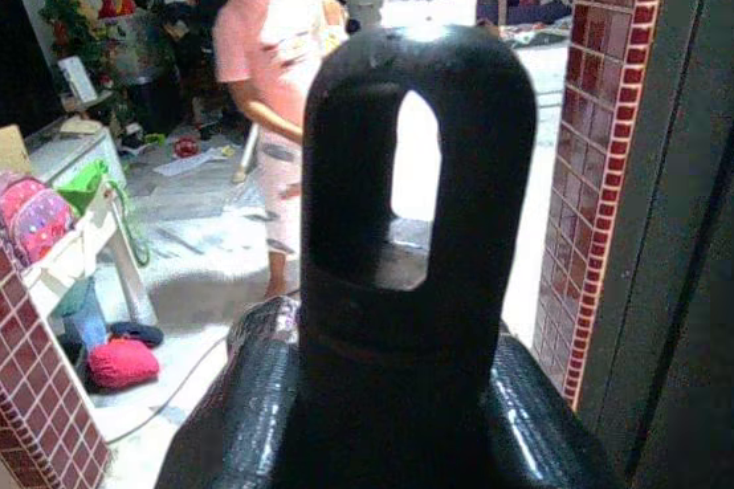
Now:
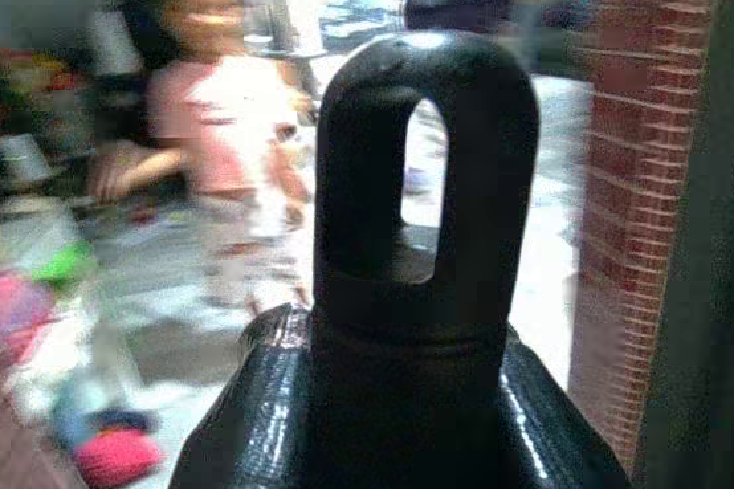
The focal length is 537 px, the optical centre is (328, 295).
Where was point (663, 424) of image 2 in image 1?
[608, 382]
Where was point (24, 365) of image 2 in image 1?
[33, 266]
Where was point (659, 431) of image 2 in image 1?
[604, 388]
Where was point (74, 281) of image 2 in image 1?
[90, 196]
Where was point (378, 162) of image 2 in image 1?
on the gripper
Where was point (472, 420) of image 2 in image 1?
on the gripper
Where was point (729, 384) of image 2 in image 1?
[675, 349]
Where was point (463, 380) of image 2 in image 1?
on the gripper
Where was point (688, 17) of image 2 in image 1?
out of view
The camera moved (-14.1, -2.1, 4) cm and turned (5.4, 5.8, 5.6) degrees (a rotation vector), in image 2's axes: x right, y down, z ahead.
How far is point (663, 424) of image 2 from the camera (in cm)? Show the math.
In image 1: (608, 382)
Lens distortion: small
Corrected for the turn = (608, 382) rotated by (-5.4, -5.8, -5.6) degrees = (555, 405)
Shift in x = 555 - 663 = -108 px
Pixels from centre = 555 - 328 = 227 px
Depth = (focal length · move right - pixels from centre · move ahead) / shift = (537 · (-14.1) - 227 · 4) / (-108) = (-7571.7 - 908) / (-108) = -8479.7 / (-108) = 78.5 cm
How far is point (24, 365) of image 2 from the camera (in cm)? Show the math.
In image 1: (33, 266)
Lens distortion: small
Corrected for the turn = (33, 266) rotated by (-5.4, -5.8, -5.6) degrees = (-42, 350)
Shift in x = -42 - 24 = -66 px
Pixels from centre = -42 - 328 = -370 px
Depth = (focal length · move right - pixels from centre · move ahead) / shift = (537 · (-14.1) - (-370) · 4) / (-66) = (-7571.7 - (-1480)) / (-66) = -6091.7 / (-66) = 92.3 cm
